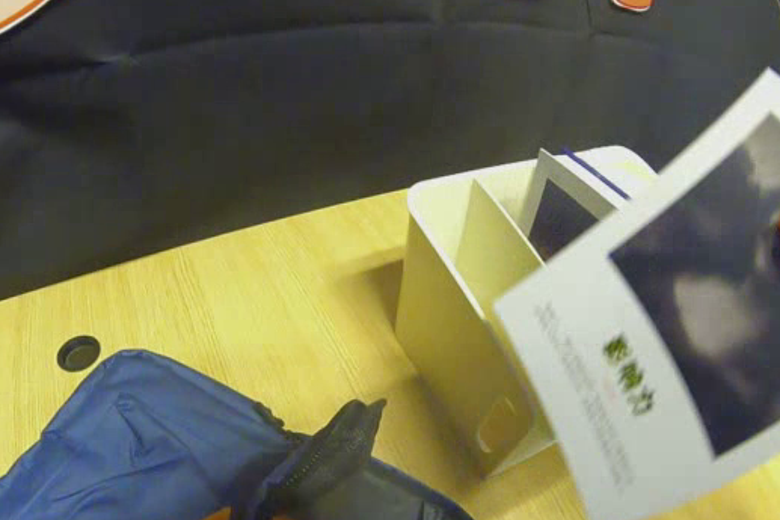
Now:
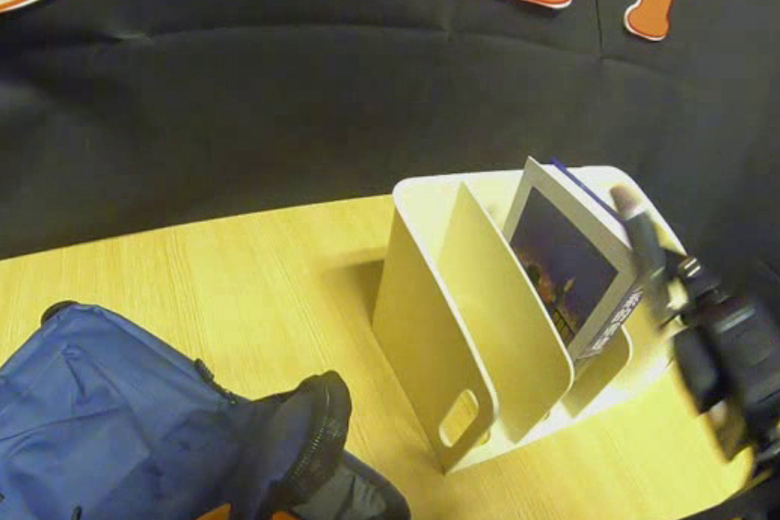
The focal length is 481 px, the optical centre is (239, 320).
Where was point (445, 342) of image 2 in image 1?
[474, 347]
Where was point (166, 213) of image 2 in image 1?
[172, 234]
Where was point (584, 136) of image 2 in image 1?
[585, 115]
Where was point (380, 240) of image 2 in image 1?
[394, 242]
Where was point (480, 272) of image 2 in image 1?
[501, 271]
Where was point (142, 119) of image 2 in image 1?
[136, 143]
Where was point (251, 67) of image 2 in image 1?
[242, 78]
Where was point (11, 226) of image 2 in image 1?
[13, 264]
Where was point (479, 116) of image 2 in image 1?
[477, 105]
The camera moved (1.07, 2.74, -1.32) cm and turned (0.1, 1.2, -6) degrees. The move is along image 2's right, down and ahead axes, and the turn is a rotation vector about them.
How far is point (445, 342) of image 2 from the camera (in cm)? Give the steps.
Same point in image 1: (474, 347)
Lens distortion: too large to triangulate
Depth ≈ 36.5 cm
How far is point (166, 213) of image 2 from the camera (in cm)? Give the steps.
Same point in image 1: (172, 234)
Lens distortion: too large to triangulate
Depth ≈ 60.5 cm
